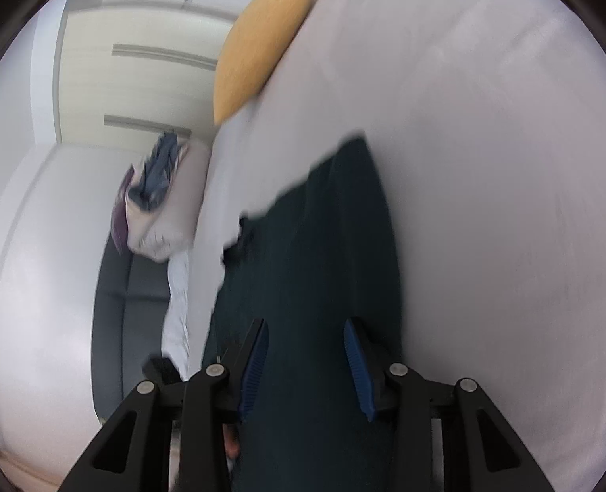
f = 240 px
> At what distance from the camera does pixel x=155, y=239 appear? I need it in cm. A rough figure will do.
116 cm
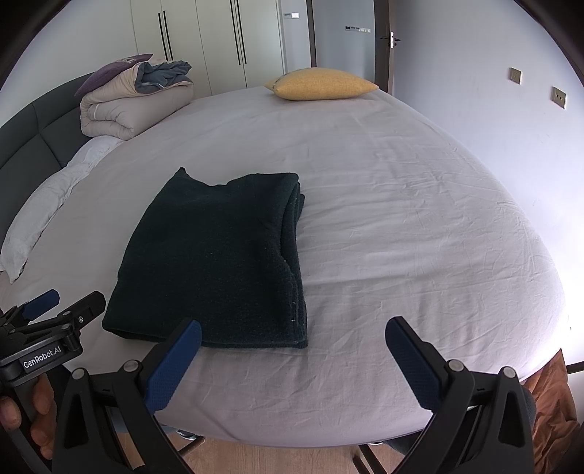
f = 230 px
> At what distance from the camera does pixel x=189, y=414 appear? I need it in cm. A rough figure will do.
14 cm
